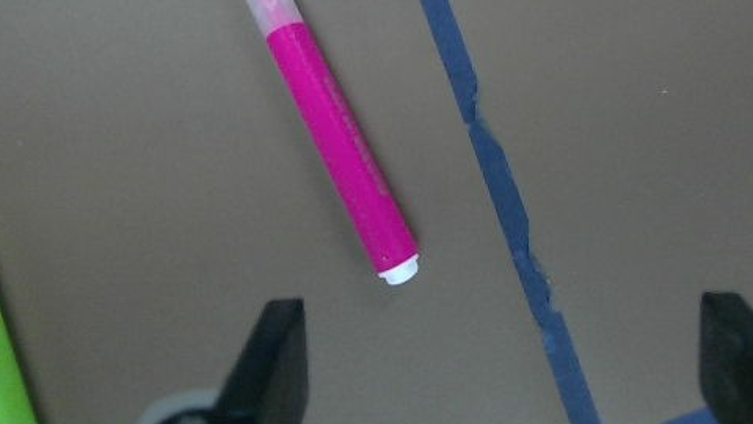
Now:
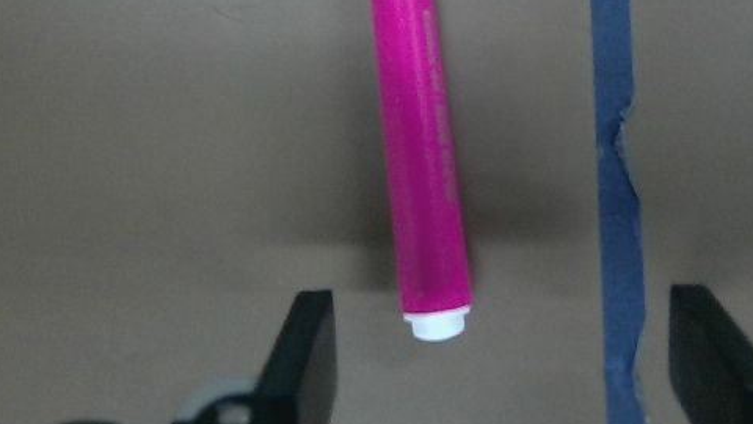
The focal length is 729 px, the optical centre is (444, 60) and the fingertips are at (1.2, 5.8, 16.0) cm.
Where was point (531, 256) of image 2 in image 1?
[446, 208]
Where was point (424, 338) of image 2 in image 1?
[395, 283]
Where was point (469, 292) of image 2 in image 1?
[415, 246]
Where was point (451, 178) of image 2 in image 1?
[379, 180]
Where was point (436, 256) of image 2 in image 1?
[386, 232]
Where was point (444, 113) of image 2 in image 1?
[361, 140]
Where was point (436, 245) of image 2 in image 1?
[385, 225]
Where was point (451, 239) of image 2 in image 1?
[393, 218]
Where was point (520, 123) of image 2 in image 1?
[411, 126]
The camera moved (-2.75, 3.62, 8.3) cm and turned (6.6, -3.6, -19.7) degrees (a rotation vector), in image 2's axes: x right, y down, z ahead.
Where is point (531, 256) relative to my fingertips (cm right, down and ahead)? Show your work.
Match in image 1: (446, 208)
Lens distortion: small
With the camera's turn undone = (446, 208) rotated by (-6.6, 3.6, 19.7) degrees = (426, 296)
Disparity in x = 426 - 531 = -105 px
Pixels from centre = 426 - 444 = -18 px
Depth = (focal length * move right - pixels from centre * move ahead) / disparity = (729 * (-2.75) - (-18) * 8.3) / (-105) = (-2004.75 - (-149.4)) / (-105) = -1855.35 / (-105) = 17.7 cm
Right of the camera = (x - centre x) * depth / focal length = (531 - 444) * 17.7 / 729 = 2.1 cm
Down from the camera = (y - centre y) * depth / focal length = (256 - 60) * 17.7 / 729 = 4.8 cm
From the fingertips = (right, down, depth) - fingertips = (2.1, 4.8, 17.7) - (1.2, 5.8, 16.0) = (0.9, -1.0, 1.7) cm
Is that point where the fingertips would close? no
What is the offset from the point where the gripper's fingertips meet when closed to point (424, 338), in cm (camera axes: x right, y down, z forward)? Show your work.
Match in image 1: (395, 283)
Lens distortion: small
With the camera's turn undone = (395, 283) rotated by (-6.6, 3.6, 19.7) degrees = (349, 352)
Disparity in x = 349 - 424 = -75 px
Pixels from centre = 349 - 444 = -95 px
Depth = (focal length * move right - pixels from centre * move ahead) / disparity = (729 * (-2.75) - (-95) * 8.3) / (-75) = (-2004.75 - (-788.5)) / (-75) = -1216.25 / (-75) = 16.2 cm
Right of the camera = (x - centre x) * depth / focal length = (424 - 444) * 16.2 / 729 = -0.4 cm
Down from the camera = (y - centre y) * depth / focal length = (338 - 60) * 16.2 / 729 = 6.2 cm
From the fingertips = (right, down, depth) - fingertips = (-0.4, 6.2, 16.2) - (1.2, 5.8, 16.0) = (-1.6, 0.4, 0.2) cm
Is that point where the fingertips would close? yes
